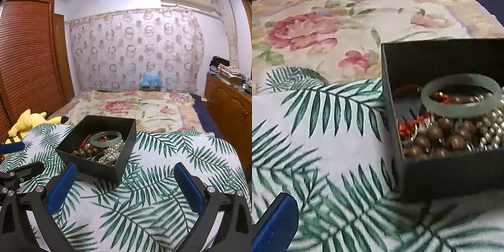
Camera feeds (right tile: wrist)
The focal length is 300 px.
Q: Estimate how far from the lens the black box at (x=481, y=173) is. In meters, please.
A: About 0.188 meters.
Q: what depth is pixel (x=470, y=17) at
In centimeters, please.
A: I'd estimate 102.4 centimeters.
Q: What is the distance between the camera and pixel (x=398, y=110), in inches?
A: 10.7 inches, roughly.
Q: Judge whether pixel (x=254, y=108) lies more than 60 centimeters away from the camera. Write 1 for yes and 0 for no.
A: 0
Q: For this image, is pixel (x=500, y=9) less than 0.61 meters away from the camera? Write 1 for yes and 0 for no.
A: 0
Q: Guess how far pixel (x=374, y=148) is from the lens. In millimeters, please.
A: I'd say 246 millimeters.
